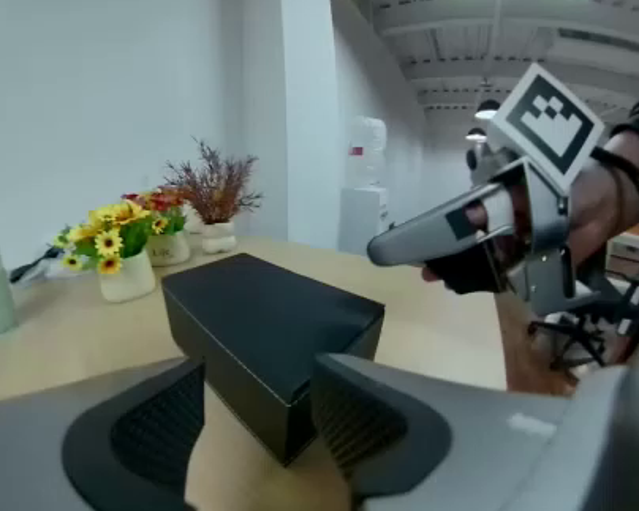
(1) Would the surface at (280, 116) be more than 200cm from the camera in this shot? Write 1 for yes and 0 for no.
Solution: 0
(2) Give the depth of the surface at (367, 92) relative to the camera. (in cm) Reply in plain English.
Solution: The estimated depth of the surface at (367, 92) from the camera is 245.3cm.
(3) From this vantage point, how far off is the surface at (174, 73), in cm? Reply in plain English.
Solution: In this image, the depth of the surface at (174, 73) is roughly 65.1cm.
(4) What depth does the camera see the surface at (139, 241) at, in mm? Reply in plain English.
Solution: The distance between the lens and the surface at (139, 241) is 346mm.
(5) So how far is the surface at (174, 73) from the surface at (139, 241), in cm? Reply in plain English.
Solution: Between the surface at (174, 73) and the surface at (139, 241), the distance is 77.0cm.
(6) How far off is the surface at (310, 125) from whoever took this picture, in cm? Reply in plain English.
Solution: Relative to the camera, the surface at (310, 125) sits at a depth of 106.9cm.
